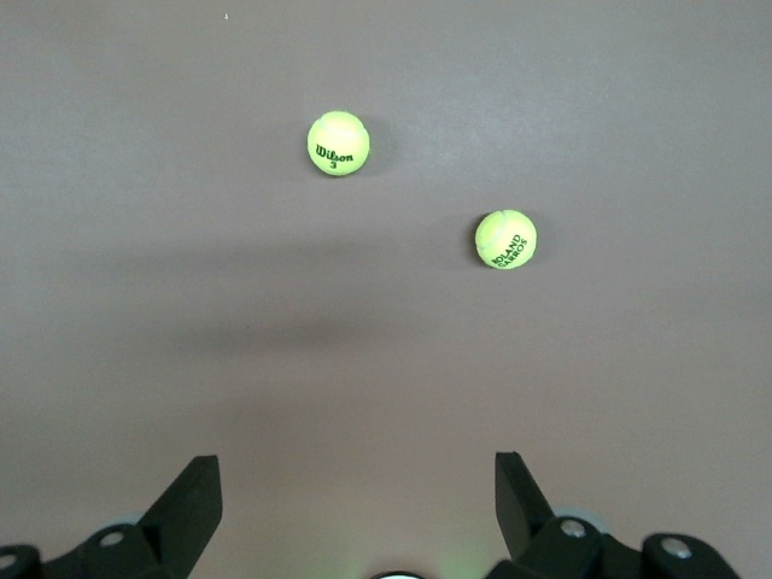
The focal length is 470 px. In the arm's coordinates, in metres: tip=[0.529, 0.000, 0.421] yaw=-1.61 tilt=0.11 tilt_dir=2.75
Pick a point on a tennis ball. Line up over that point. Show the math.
Tennis ball: at (339, 139)
Where the gripper would land: (390, 264)
Error right in the image ~ -0.051 m
Error up in the image ~ 0.143 m
Image right, in the arm's axes = (cos(yaw), sin(yaw)) = (cos(-1.61), sin(-1.61)) = (-0.039, -0.999)
Image up, in the arm's axes = (-sin(yaw), cos(yaw)) = (0.999, -0.039)
Move = error right * image right + error up * image up = -0.051 * (-0.039, -0.999) + 0.143 * (0.999, -0.039) = (0.145, 0.045) m
New position = tip + move = (0.529, 0.000) + (0.145, 0.045) = (0.674, 0.045) m
Length of the move = sqrt(0.145**2 + 0.045**2) = 0.152 m
Lined up already (within 0.02 m)? 0.152 >= 0.02, so no
